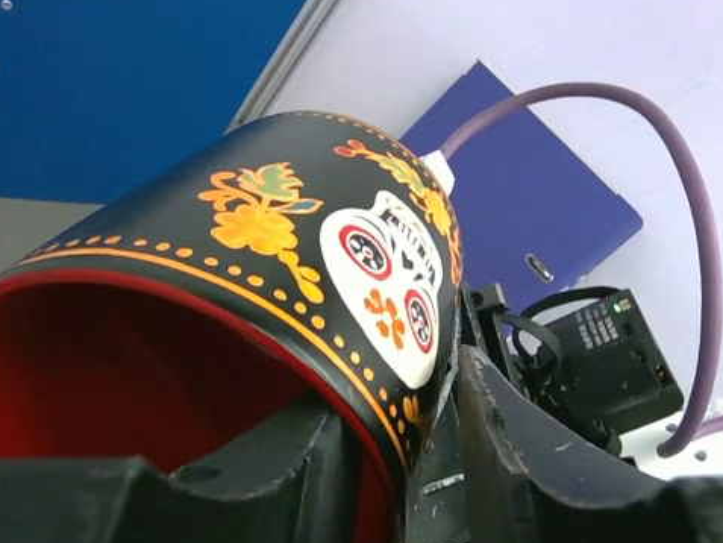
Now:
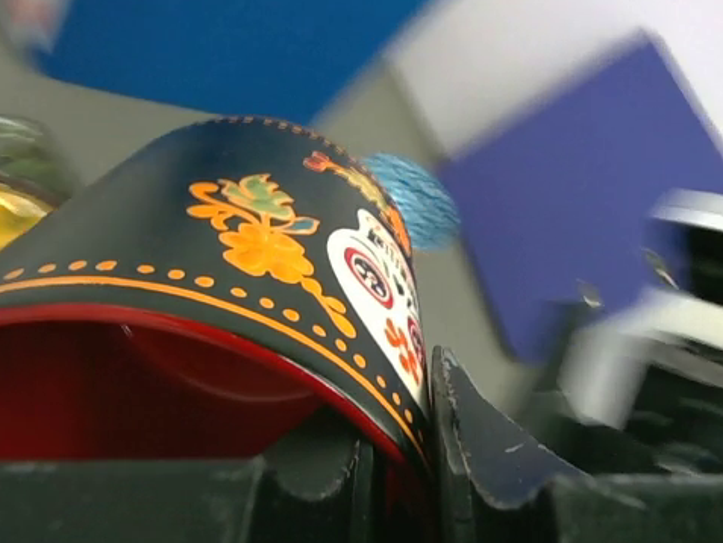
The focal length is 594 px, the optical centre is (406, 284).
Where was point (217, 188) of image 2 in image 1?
moved
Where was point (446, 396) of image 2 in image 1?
on the gripper
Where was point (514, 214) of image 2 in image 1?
hidden
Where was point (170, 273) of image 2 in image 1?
moved
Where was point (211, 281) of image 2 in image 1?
moved
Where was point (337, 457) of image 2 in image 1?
on the gripper
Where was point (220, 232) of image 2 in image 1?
moved
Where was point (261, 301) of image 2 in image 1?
moved
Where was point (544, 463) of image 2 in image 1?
on the gripper
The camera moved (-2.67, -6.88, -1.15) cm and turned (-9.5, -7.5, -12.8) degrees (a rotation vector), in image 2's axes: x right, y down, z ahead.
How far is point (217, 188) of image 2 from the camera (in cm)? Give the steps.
Same point in image 1: it moved, so can't triangulate
Estimated depth ≈ 12.5 cm
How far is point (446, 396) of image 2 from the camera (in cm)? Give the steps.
Same point in image 1: it moves with the camera, so can't triangulate
Estimated depth ≈ 10.8 cm
